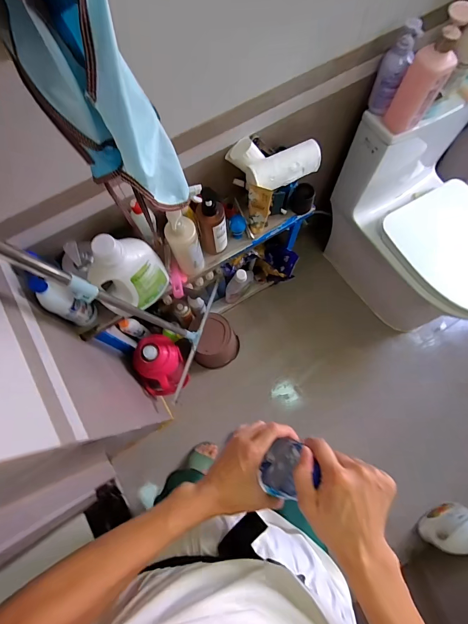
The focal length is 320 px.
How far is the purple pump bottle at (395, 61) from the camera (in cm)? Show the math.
Opposite edges: (419, 18), (370, 112)
Physical span ≈ 25.5 cm
Span in pixels = √((419 - 370)² + (112 - 18)²) = 106 px
Distance from the camera = focal length × physical span / span in pixels = 320 × 25.5 / 106 = 77.0 cm
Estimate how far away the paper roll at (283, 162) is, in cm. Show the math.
Opposite edges: (247, 184), (321, 152)
Physical span ≈ 19.4 cm
Span in pixels = √((321 - 247)² + (184 - 152)²) = 81 px
Distance from the camera = focal length × physical span / span in pixels = 320 × 19.4 / 81 = 76.6 cm
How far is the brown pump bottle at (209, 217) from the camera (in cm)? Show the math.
Opposite edges: (206, 187), (217, 254)
Physical span ≈ 16.8 cm
Span in pixels = √((217 - 206)² + (254 - 187)²) = 68 px
Distance from the camera = focal length × physical span / span in pixels = 320 × 16.8 / 68 = 79.1 cm
